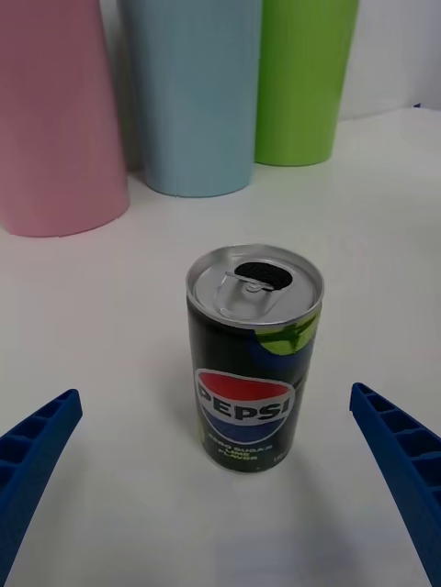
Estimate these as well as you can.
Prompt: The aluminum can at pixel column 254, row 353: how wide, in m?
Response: roughly 0.048 meters

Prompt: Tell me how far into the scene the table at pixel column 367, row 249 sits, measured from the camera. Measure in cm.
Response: roughly 34.5 centimeters

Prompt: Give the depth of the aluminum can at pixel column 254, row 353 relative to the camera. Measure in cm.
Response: roughly 12.5 centimeters

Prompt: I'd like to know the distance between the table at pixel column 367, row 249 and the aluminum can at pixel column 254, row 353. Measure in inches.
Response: roughly 10.3 inches

